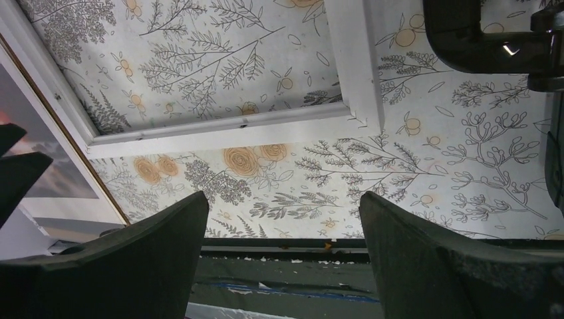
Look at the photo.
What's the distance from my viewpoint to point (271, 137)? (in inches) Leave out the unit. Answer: 9.1
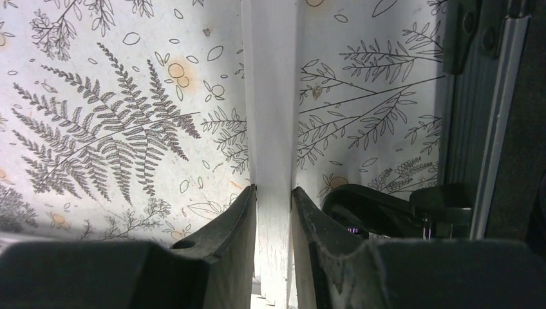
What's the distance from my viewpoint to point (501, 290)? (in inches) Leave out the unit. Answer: 1.2
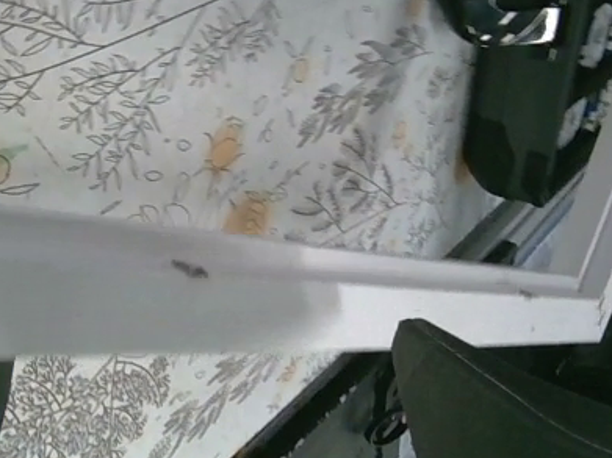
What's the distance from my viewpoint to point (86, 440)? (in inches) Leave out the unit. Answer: 8.8
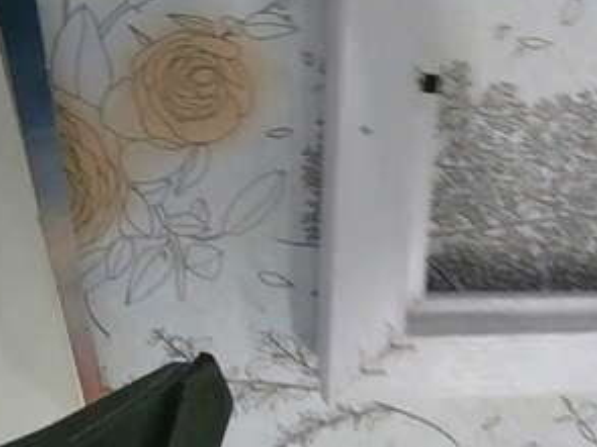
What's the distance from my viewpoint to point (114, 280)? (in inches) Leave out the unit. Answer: 8.8
